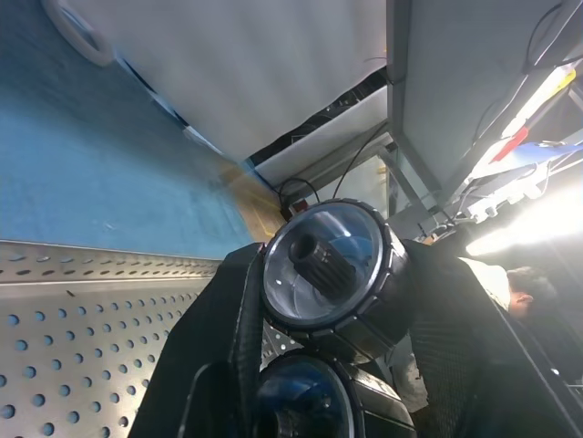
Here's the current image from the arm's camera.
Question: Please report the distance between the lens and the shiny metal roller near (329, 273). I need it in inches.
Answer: 3.2

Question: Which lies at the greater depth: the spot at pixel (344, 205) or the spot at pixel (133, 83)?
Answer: spot at pixel (133, 83)

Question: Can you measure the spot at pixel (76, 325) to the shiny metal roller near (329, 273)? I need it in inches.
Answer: 8.0

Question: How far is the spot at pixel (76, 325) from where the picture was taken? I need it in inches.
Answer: 8.6

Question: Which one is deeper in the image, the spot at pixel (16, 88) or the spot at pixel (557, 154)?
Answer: spot at pixel (557, 154)

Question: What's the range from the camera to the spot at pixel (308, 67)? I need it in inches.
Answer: 26.4

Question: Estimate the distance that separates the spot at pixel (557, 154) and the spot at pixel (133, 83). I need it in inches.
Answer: 38.1

